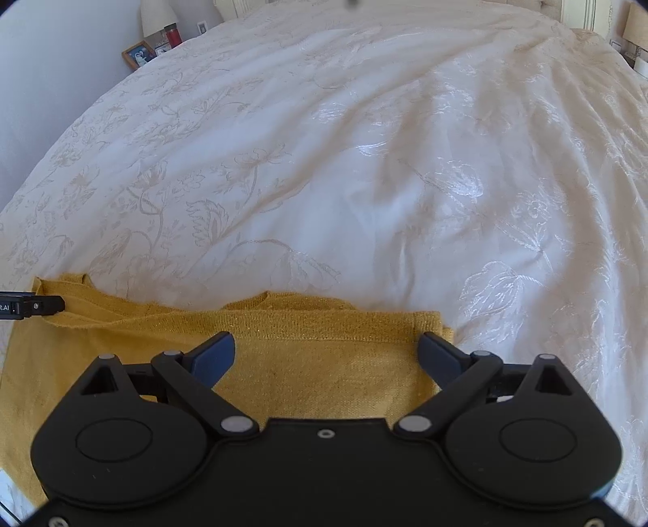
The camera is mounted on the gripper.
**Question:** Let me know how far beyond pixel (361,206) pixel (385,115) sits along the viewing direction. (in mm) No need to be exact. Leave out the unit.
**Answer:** 80

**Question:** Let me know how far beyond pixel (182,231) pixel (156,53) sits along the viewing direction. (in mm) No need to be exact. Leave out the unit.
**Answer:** 844

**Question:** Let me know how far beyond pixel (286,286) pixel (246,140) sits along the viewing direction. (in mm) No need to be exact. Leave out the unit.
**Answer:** 112

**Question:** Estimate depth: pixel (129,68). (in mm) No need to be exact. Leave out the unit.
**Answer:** 1081

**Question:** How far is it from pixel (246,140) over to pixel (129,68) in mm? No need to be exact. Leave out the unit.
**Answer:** 1559

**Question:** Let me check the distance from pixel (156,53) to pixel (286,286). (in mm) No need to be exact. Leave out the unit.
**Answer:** 1670

